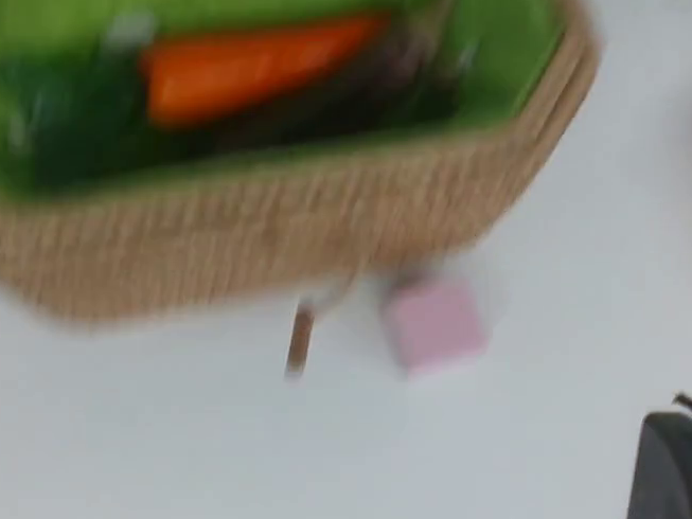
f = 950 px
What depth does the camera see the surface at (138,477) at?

Around 41.6 cm.

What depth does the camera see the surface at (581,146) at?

Around 47.5 cm.

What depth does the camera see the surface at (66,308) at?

Around 40.0 cm.

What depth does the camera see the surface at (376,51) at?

Around 42.9 cm.

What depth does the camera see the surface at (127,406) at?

Around 42.5 cm.

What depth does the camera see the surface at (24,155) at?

Around 40.5 cm.

